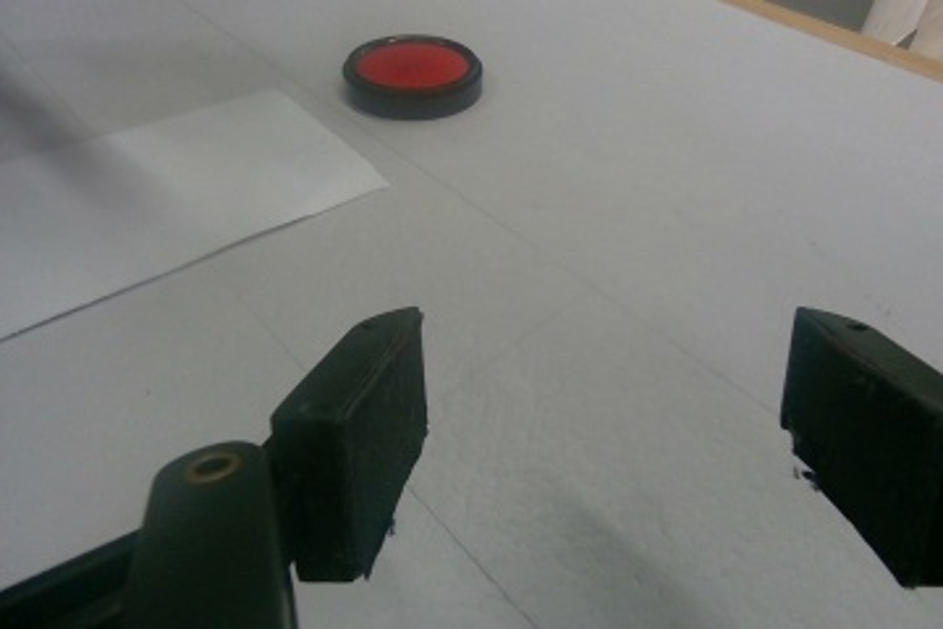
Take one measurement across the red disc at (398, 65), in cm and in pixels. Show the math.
True span: about 5.4 cm
Opposite edges: (357, 65), (467, 65)
Span in the image = 467 - 357 = 110 px
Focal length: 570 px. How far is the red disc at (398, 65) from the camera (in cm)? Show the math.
Distance from the camera = focal length * true span / span in the image = 570 * 5.4 / 110 = 28.0 cm
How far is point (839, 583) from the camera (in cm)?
13.8
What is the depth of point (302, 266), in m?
0.200
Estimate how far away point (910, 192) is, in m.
0.259
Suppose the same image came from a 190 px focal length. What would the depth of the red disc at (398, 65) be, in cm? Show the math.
Distance from the camera = focal length * true span / span in the image = 190 * 5.4 / 110 = 9.3 cm
